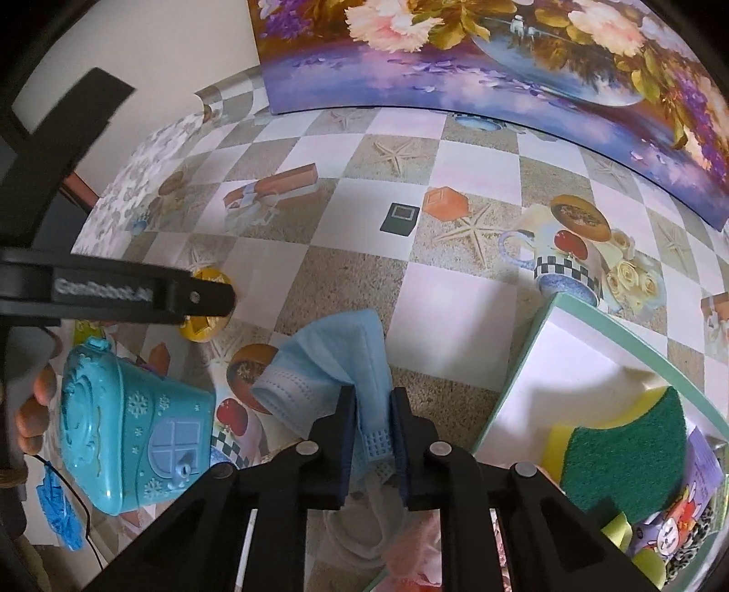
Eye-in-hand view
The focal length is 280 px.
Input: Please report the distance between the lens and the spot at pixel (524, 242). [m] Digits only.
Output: 0.150
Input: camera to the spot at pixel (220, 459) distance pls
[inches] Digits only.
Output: 5.6
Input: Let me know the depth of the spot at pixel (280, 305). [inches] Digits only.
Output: 6.6
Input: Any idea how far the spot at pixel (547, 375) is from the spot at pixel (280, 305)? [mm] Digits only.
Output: 158
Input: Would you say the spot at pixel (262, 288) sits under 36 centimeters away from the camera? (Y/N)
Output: Y
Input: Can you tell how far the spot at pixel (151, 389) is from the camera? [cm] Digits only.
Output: 10.2
